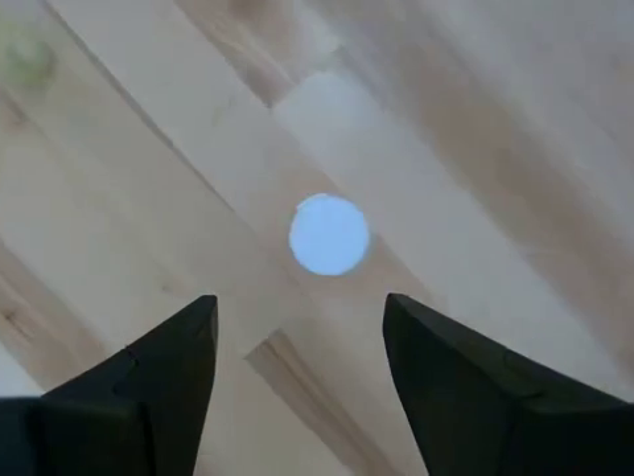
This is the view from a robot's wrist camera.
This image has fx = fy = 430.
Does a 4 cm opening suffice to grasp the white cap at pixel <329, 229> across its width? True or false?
true
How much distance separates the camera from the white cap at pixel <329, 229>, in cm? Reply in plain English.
The camera is separated from the white cap at pixel <329, 229> by 14.4 cm.
